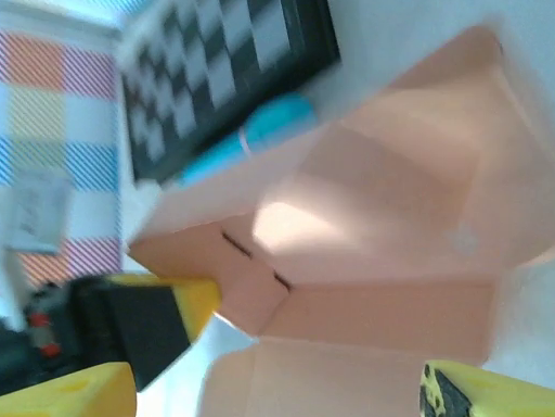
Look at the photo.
What's the camera depth reading for the surface at [22, 386]?
190mm
What's the camera depth reading for the surface at [426, 409]?
90mm
What's the camera depth reading for the surface at [88, 224]?
768mm
What's the camera depth reading for the surface at [55, 205]?
201mm
